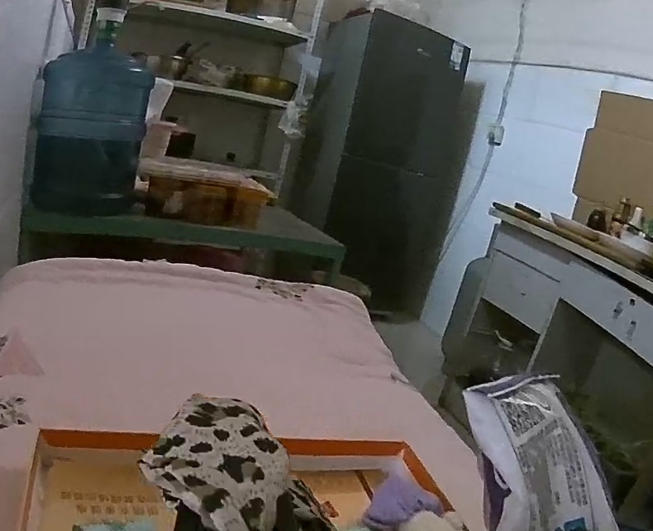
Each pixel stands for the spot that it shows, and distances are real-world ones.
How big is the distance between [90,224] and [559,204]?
6.017ft

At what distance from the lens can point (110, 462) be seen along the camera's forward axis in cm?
31.5

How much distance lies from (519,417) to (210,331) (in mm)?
504

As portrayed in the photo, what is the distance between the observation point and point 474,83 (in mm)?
2537

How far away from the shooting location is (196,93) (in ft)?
7.182

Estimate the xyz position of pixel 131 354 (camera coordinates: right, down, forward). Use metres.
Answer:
(-0.203, 0.089, 0.496)

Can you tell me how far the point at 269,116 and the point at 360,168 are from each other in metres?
0.556

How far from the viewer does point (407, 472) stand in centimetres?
39.5

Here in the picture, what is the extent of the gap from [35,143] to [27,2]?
0.457 m

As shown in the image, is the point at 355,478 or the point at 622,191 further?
the point at 622,191

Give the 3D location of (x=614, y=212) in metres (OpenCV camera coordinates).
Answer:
(1.120, -0.260, 1.745)

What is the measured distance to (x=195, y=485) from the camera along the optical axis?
3.46 inches

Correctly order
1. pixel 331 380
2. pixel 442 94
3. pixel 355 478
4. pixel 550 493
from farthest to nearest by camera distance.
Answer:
pixel 442 94
pixel 331 380
pixel 355 478
pixel 550 493

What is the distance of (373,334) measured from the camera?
0.742 metres

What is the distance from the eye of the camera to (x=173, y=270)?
2.383ft

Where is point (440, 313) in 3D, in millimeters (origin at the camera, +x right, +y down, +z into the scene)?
(601, 232, 2631)

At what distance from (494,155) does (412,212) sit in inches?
20.63

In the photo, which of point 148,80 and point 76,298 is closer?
point 76,298

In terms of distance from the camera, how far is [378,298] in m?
2.593

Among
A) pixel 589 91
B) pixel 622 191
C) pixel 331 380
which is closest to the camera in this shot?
pixel 331 380

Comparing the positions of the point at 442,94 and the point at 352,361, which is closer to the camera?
the point at 352,361

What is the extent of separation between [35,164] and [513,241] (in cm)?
139.5

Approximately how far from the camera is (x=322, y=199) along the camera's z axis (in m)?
2.335
